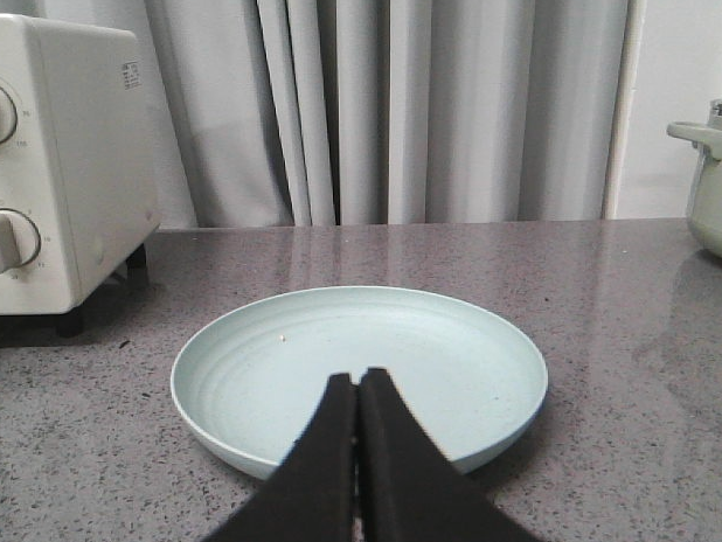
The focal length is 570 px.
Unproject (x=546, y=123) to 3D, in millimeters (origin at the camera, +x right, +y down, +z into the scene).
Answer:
(222, -177, 684)

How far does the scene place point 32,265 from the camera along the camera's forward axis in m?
0.36

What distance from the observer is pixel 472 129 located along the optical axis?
2.215 ft

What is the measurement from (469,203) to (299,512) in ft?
2.17

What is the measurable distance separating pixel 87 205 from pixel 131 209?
0.273ft

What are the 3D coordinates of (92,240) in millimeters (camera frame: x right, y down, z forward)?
(-184, -21, 396)

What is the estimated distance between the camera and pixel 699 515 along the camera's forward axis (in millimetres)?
240

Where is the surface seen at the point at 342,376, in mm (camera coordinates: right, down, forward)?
(-3, 20, 109)

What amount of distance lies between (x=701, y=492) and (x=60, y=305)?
36.6 centimetres

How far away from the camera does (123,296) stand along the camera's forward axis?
0.47 m

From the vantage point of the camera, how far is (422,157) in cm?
67.7

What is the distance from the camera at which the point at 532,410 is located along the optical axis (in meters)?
0.27

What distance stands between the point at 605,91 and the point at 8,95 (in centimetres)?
59.3

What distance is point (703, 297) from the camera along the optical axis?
18.11 inches

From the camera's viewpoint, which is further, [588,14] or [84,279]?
[588,14]

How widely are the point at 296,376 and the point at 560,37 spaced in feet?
1.72

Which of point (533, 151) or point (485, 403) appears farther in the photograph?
point (533, 151)

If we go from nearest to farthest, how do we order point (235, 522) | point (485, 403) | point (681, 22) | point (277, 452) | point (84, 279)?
point (235, 522)
point (277, 452)
point (485, 403)
point (84, 279)
point (681, 22)

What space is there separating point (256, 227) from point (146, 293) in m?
0.21

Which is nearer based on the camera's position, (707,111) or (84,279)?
(84,279)

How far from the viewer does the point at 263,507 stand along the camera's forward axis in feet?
0.23

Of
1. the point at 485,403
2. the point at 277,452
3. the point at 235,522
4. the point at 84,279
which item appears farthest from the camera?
the point at 84,279

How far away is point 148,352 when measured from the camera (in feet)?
1.24
